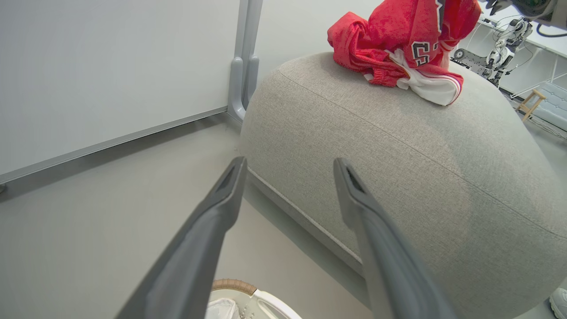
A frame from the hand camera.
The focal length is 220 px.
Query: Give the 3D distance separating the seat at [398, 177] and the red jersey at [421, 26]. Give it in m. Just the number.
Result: 0.208
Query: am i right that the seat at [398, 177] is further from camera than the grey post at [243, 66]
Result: no
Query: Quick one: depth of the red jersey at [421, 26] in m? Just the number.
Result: 0.287
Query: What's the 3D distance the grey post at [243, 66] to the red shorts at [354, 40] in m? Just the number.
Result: 0.435
